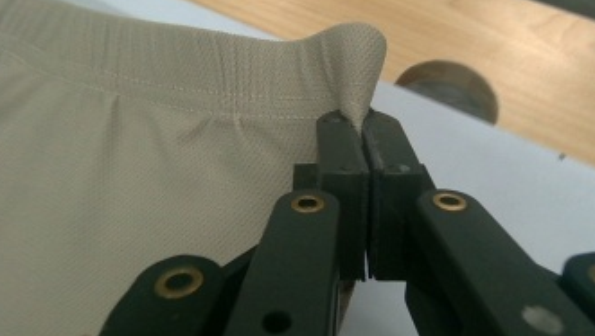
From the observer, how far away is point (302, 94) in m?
0.138

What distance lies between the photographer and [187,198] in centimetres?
13.4

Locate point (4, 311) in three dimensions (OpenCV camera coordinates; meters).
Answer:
(-0.086, 0.042, 0.122)

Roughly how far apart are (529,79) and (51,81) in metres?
0.219

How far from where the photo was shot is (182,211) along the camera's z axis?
5.20 inches

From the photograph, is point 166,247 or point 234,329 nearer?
point 234,329

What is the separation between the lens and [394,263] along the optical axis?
0.270ft

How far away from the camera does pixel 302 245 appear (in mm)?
65

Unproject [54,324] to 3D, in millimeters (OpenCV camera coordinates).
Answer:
(-69, 45, 118)

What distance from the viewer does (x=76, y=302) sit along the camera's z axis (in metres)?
0.121

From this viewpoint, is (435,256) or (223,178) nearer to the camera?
(435,256)

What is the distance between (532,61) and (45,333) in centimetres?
22.5

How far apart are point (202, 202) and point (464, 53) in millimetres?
146

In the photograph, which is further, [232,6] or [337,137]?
[232,6]

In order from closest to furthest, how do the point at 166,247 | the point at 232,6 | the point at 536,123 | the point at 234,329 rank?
the point at 234,329
the point at 166,247
the point at 536,123
the point at 232,6

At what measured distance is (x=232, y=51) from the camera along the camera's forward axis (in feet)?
0.496

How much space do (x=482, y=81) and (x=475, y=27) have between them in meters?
0.035

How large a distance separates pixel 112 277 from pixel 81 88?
0.088 meters

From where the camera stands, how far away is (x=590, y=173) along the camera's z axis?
0.137 m

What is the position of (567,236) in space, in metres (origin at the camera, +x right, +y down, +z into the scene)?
(0.093, 0.024, 0.129)

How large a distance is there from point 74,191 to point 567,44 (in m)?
0.231

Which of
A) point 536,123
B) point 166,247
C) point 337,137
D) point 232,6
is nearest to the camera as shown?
point 337,137

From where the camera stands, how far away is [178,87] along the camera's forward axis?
156 mm
